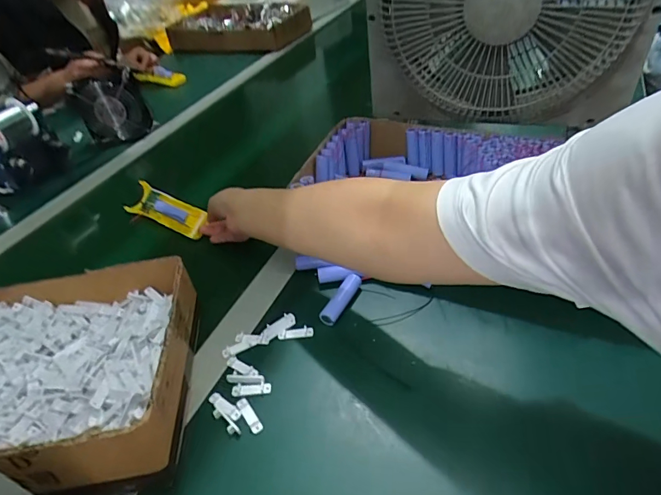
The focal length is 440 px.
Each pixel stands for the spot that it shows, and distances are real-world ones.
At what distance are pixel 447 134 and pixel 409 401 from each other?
0.37 meters

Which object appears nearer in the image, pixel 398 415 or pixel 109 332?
pixel 398 415

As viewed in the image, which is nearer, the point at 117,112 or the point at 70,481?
the point at 70,481

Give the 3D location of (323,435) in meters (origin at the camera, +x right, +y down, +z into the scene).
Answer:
(-0.006, 0.162, 0.378)

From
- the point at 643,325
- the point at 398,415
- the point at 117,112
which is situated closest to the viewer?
the point at 643,325

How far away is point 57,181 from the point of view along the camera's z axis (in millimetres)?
795

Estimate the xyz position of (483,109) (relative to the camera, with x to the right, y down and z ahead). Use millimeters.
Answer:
(212, -191, 607)

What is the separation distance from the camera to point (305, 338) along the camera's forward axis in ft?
1.51

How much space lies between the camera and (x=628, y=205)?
221 millimetres

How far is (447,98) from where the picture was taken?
2.023ft

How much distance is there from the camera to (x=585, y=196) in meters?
0.24

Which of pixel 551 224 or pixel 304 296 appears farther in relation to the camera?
pixel 304 296

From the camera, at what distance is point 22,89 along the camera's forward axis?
3.505 ft

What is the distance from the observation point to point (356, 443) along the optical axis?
0.37 metres

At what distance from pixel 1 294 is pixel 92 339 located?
4.72 inches

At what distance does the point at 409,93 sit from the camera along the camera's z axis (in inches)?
25.45

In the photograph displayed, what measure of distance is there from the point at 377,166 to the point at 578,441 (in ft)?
1.38

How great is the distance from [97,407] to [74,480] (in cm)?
5.3

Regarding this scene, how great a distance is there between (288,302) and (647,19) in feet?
1.70

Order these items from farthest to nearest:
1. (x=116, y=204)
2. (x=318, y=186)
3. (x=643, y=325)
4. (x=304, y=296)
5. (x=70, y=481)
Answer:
(x=116, y=204)
(x=304, y=296)
(x=318, y=186)
(x=70, y=481)
(x=643, y=325)

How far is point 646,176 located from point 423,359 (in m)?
0.27

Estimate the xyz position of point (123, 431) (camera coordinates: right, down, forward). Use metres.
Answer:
(-0.142, 0.127, 0.302)

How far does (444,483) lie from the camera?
0.33 meters
